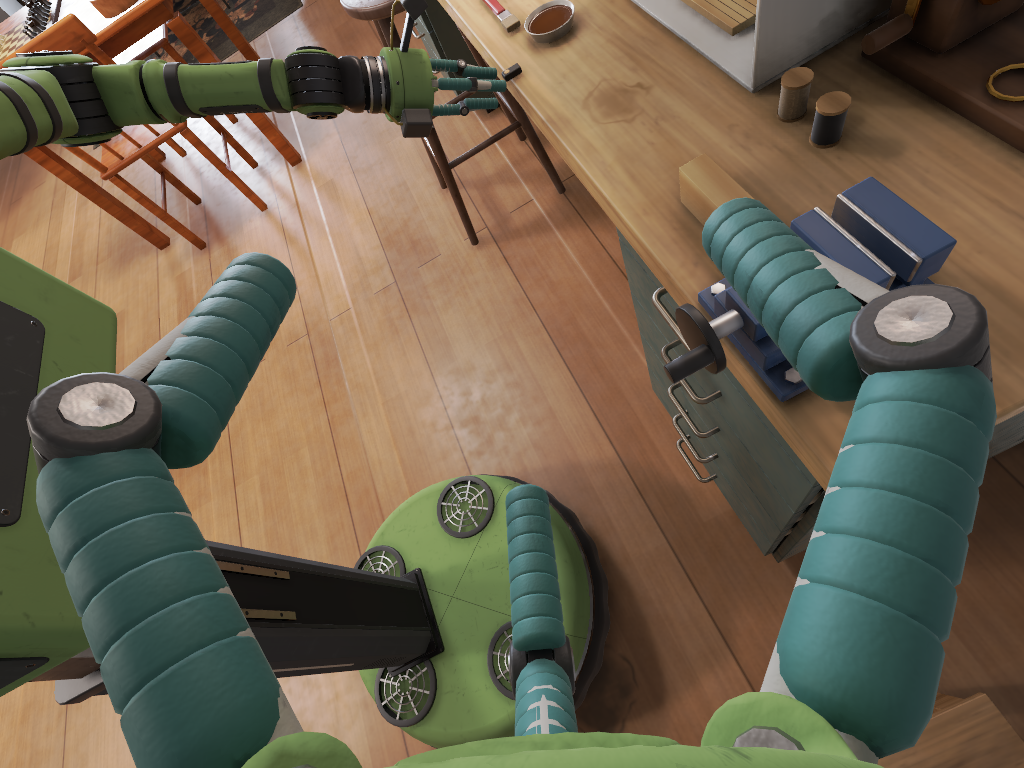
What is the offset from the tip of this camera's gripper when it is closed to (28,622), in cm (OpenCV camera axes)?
(-24.2, 12.7, 12.9)

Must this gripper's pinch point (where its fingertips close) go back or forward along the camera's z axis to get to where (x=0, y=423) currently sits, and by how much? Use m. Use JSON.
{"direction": "forward", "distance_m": 0.164}

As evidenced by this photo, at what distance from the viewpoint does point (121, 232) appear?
8.770 feet

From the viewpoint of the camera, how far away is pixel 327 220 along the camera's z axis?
2140 mm

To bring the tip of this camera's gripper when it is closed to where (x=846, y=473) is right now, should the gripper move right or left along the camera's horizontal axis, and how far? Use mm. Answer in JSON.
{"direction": "right", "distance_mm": 40}

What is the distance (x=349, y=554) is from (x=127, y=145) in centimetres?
183.7

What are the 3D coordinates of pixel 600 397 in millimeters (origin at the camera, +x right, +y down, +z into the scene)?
(241, 37, 1404)

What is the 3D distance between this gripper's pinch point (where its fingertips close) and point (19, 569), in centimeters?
30.7

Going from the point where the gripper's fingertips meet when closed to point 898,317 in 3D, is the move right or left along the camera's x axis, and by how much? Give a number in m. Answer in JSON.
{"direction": "right", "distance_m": 0.050}

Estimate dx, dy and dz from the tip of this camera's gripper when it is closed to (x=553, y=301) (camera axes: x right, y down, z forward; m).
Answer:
(0.129, -0.248, 1.461)

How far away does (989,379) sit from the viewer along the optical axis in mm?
65

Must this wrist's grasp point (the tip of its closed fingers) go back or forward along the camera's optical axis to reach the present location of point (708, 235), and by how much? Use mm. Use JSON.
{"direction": "back", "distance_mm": 25}

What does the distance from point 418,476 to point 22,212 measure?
3513mm

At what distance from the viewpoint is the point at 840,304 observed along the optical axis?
74mm

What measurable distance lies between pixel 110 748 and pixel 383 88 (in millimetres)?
1873

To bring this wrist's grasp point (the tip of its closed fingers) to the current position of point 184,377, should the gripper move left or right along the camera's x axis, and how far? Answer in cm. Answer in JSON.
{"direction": "left", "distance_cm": 4.8}

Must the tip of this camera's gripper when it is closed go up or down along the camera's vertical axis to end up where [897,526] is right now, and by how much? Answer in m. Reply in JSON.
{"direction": "down", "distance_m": 0.022}

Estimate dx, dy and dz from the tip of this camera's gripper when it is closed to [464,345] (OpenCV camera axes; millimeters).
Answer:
(-150, -115, 1502)

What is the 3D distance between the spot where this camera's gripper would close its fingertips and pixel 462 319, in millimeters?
1571

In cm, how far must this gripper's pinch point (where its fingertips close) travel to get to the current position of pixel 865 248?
35.6
